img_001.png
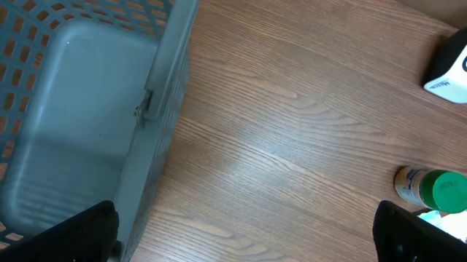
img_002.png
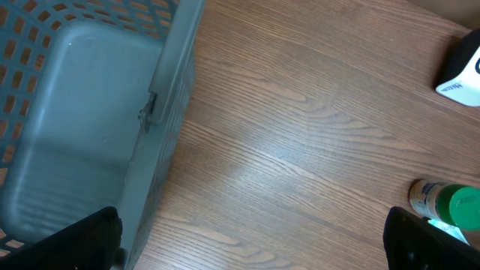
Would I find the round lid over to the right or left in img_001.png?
right
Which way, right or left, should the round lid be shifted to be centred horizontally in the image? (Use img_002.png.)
left
